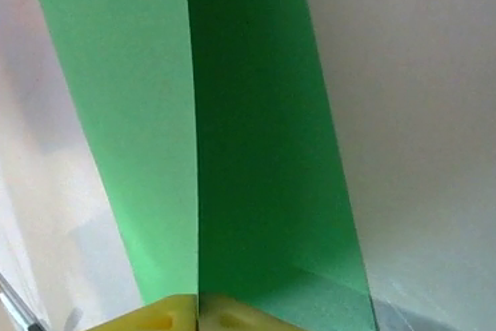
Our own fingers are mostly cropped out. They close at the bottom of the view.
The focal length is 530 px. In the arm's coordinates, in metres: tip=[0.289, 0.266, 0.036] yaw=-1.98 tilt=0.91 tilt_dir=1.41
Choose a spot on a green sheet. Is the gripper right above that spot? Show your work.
Green sheet: at (234, 175)
Spot straight below the gripper: (287, 256)
Gap right in the picture ~ -0.016 m
Gap up in the picture ~ 0.012 m
Picture right, in the arm's axes = (cos(yaw), sin(yaw)) = (cos(-1.98), sin(-1.98)) = (-0.398, -0.917)
Picture up, in the arm's axes = (-sin(yaw), cos(yaw)) = (0.917, -0.398)
Move = gap right * picture right + gap up * picture up = -0.016 * (-0.398, -0.917) + 0.012 * (0.917, -0.398) = (0.017, 0.010) m
Goal = tip + move = (0.289, 0.266) + (0.017, 0.010) = (0.306, 0.276) m
Length of the move = sqrt(0.017**2 + 0.010**2) = 0.01972 m
Lined up (within 0.02 m)? 0.01972 < 0.02, so yes
